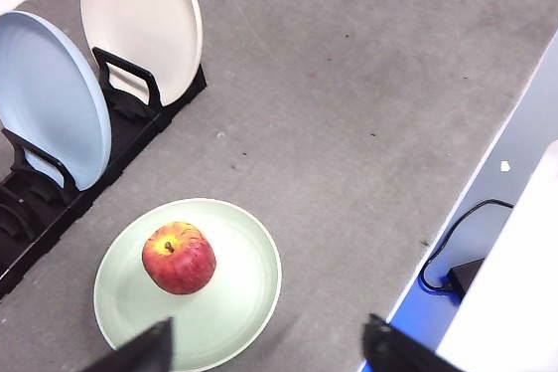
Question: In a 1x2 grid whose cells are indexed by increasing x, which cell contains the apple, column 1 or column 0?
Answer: Column 0

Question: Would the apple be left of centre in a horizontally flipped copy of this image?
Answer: No

